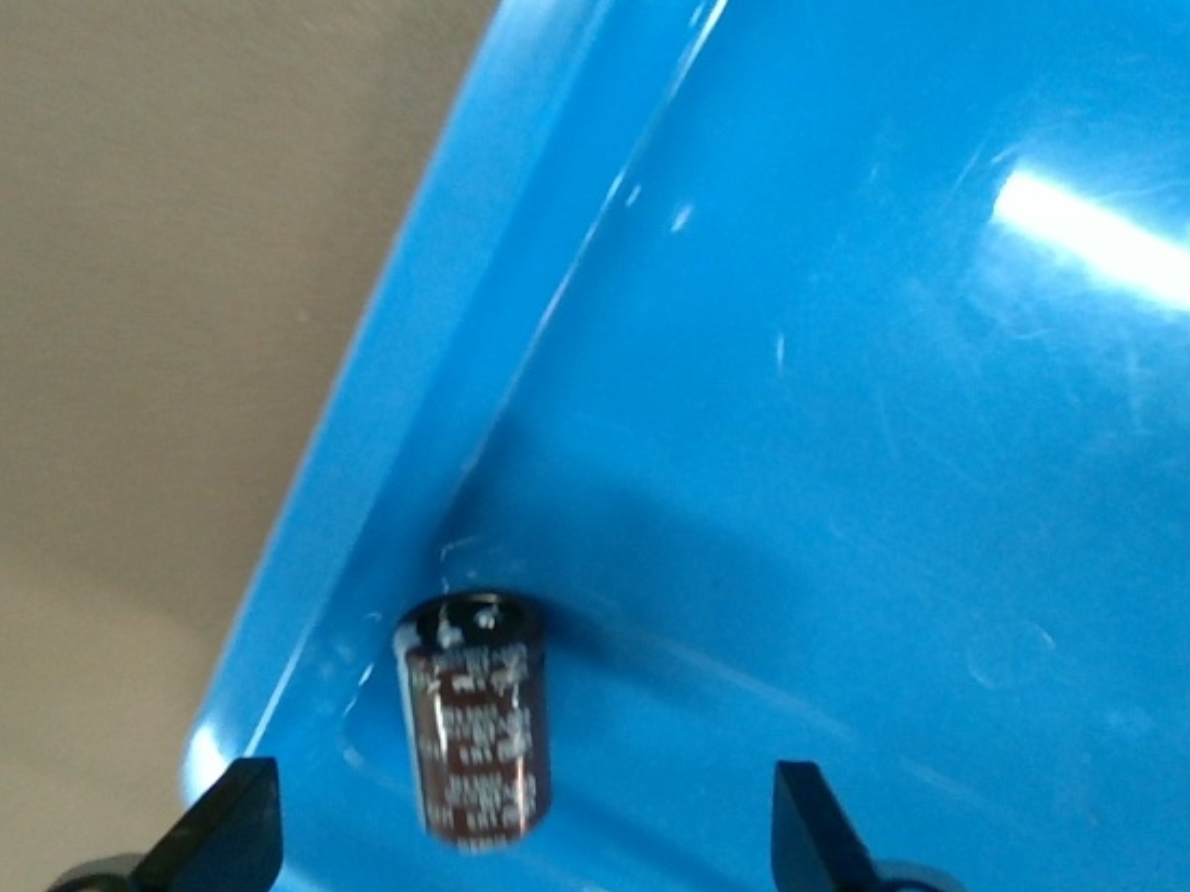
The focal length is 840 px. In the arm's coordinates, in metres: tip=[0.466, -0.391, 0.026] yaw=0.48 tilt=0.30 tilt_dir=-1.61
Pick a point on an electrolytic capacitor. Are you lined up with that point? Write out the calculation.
Electrolytic capacitor: at (469, 649)
Spot straight below the gripper: (529, 797)
Offset right in the image: about -0.011 m
Offset up in the image: about 0.034 m
Image right, in the arm's axes = (cos(yaw), sin(yaw)) = (cos(0.48), sin(0.48)) = (0.887, 0.462)
Image up, in the arm's axes = (-sin(yaw), cos(yaw)) = (-0.462, 0.887)
Move = offset right * image right + offset up * image up = -0.011 * (0.887, 0.462) + 0.034 * (-0.462, 0.887) = (-0.025, 0.025) m
Goal = tip + move = (0.466, -0.391) + (-0.025, 0.025) = (0.441, -0.366) m
Length of the move = sqrt((-0.025)^2 + 0.025^2) = 0.035 m
Lined up (within 0.02 m)? 0.035 >= 0.02, so no
